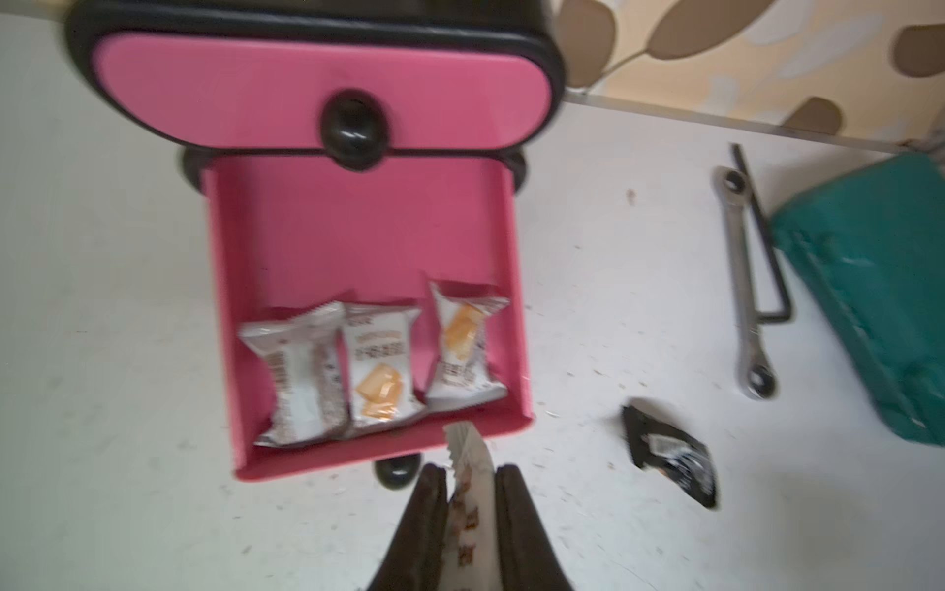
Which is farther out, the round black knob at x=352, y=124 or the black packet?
The black packet
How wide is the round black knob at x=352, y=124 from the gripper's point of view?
1.1 inches
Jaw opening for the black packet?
1.3 inches
